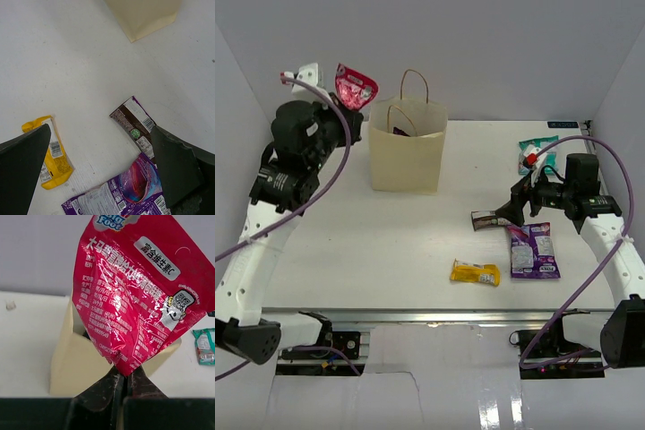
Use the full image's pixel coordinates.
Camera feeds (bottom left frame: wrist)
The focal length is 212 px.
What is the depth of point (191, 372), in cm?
70.5
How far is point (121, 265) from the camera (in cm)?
10.6
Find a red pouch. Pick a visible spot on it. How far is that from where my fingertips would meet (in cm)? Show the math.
Where the fingertips would meet: pixel (129, 364), depth ≈ 14.9 cm
Red pouch: pixel (140, 290), depth ≈ 11.2 cm
Forward = object depth - fingertip depth = 11.2 - 14.9 = -3.7 cm
Right of the fingertips ≈ 0.8 cm
Down from the fingertips ≈ -4.3 cm
Distance = √(forward² + right² + down²) = √((-3.7)² + 0.8² + (-4.3)²) = 5.7 cm
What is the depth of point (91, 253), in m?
0.102
